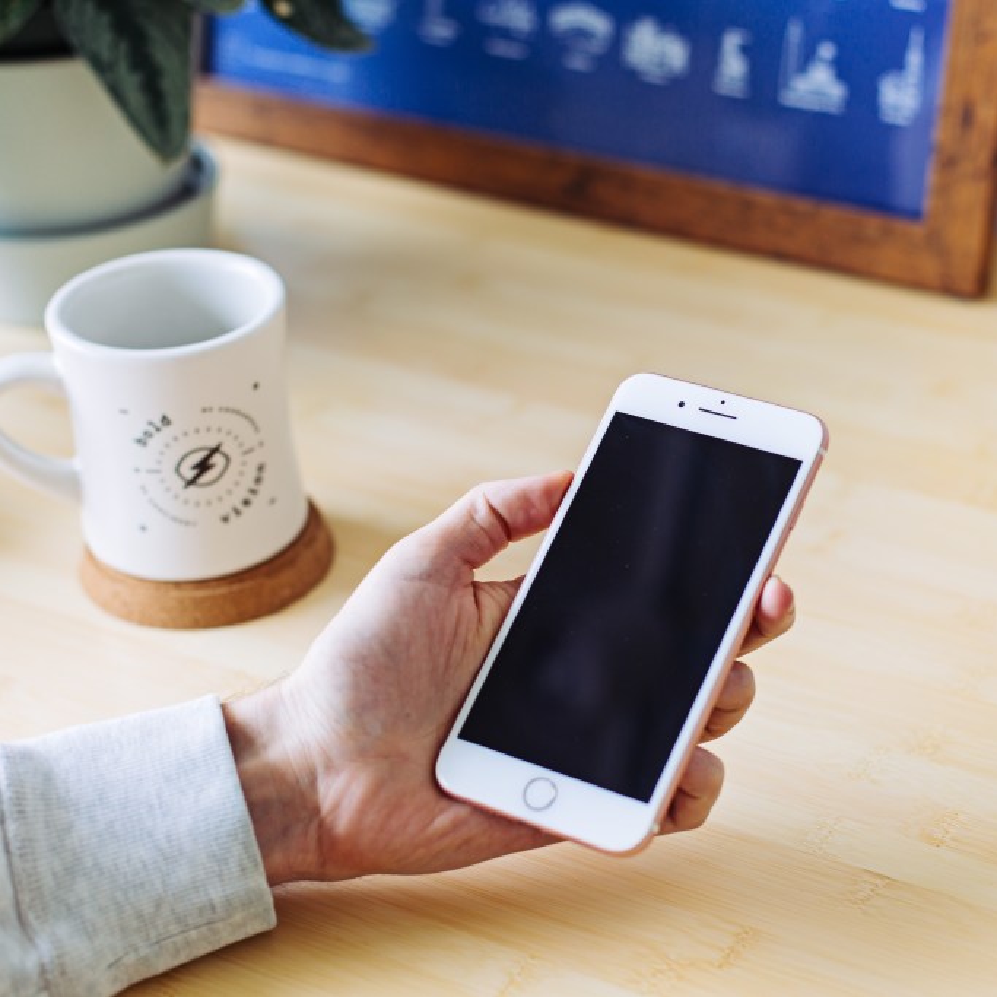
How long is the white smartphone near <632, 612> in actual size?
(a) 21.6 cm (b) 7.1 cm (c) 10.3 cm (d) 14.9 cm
d
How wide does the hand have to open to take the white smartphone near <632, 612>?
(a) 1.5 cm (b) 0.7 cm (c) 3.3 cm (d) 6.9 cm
d
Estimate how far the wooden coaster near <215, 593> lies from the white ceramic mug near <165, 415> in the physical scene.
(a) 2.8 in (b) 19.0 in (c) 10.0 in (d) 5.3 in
a
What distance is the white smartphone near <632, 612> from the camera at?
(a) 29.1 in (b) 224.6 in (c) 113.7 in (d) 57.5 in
a
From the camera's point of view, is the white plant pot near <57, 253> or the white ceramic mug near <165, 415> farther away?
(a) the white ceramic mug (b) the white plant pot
b
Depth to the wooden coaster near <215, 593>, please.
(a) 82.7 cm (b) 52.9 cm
a
